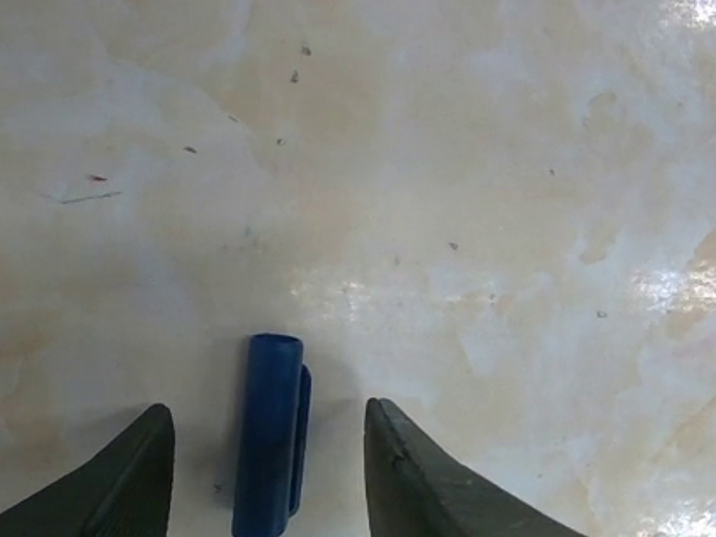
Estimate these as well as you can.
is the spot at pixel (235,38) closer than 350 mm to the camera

yes

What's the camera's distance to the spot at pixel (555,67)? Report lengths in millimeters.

163 mm

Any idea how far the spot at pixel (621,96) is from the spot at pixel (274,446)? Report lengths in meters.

0.106 m

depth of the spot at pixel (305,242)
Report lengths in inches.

6.0 in

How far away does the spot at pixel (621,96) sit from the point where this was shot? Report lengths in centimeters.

16.9 cm

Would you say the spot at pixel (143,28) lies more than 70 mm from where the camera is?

yes

